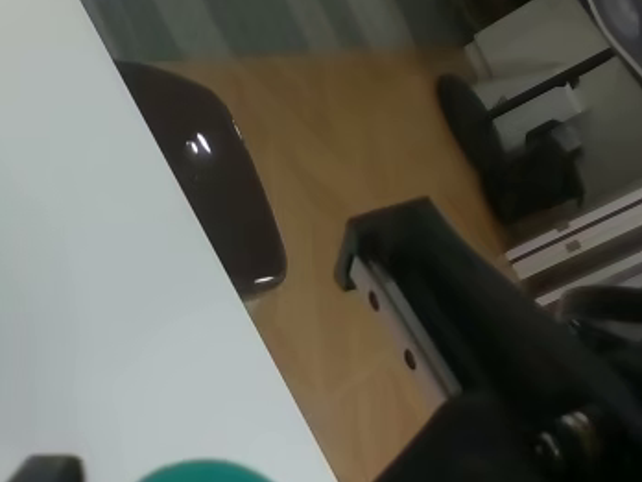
the surface at [331, 349] or the surface at [203, 168] in front	surface at [203, 168]
distance to the surface at [325, 314] minus distance to the surface at [203, 405] (m)	1.8
farther of the surface at [548, 65] and the surface at [373, 409]	surface at [548, 65]
